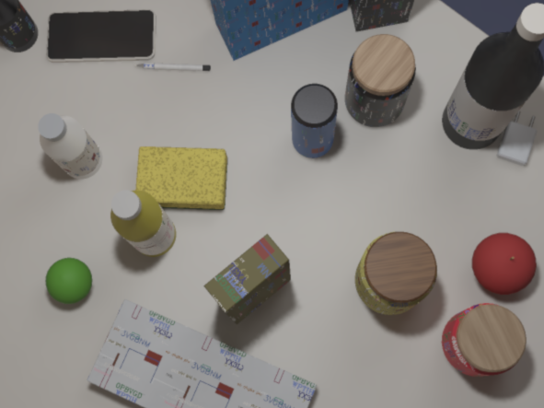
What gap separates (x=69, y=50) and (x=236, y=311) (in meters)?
0.44

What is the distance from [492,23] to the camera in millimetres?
2002

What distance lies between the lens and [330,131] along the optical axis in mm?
987

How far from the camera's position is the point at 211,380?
3.233 ft

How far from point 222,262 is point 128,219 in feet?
0.63

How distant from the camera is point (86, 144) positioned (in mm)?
998

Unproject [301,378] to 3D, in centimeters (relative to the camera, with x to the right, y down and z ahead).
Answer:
(3.4, 20.4, 98.3)

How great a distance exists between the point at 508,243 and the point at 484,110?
6.33 inches

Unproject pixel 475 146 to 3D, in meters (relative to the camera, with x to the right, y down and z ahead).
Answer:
(0.253, -0.071, 1.055)

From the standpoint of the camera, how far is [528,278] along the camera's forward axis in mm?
977

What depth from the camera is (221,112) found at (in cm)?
109.0

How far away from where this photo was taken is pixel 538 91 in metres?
1.08

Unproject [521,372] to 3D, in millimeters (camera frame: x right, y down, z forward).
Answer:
(296, 200, 1007)

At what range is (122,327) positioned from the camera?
1.00 meters

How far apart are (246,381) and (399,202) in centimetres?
29.3

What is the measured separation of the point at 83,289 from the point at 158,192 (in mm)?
150

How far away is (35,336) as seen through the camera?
1.03 meters
